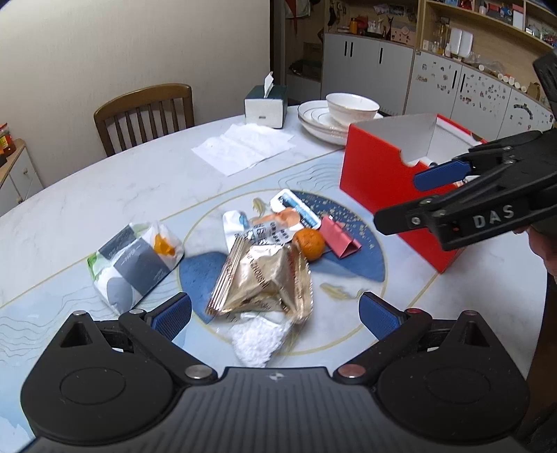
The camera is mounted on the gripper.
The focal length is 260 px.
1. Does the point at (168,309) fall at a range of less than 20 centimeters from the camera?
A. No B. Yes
B
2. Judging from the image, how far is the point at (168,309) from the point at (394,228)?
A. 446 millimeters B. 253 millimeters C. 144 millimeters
C
